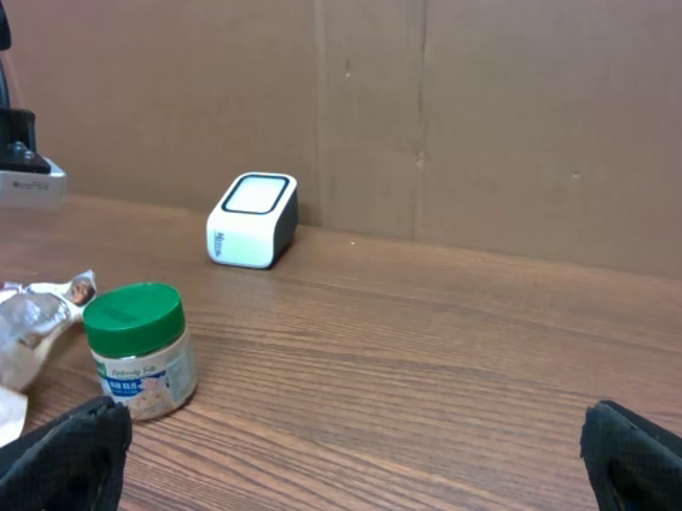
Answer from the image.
the jar at (x=139, y=345) size along longest axis: 0.10 metres
lens-to-jar at (x=139, y=345) distance: 0.31 metres
